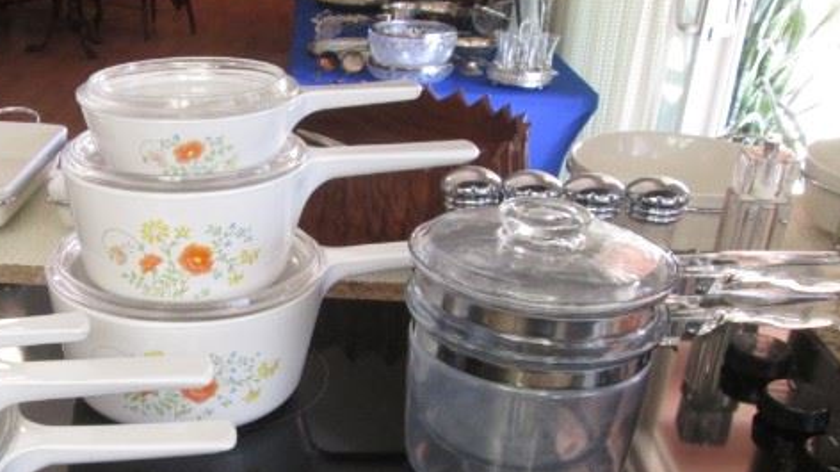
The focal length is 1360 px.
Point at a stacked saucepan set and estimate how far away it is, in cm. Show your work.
Location: (212, 225)
Opposite edges: (130, 421), (276, 68)
Span in the image = sqrt((276 - 130)^2 + (421 - 68)^2) = 382 px
Actual span ≈ 25.6 cm
Depth = focal length * actual span / span in the image = 1360 * 25.6 / 382 = 91.1 cm
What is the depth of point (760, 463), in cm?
93.3
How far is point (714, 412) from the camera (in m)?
0.98
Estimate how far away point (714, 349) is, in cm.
103.1
